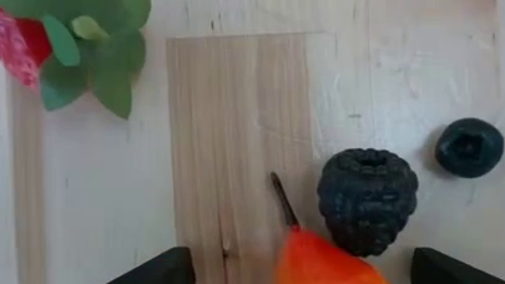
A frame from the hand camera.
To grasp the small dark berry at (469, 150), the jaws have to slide right.
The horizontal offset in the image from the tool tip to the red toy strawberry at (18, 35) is 0.06 m to the left.
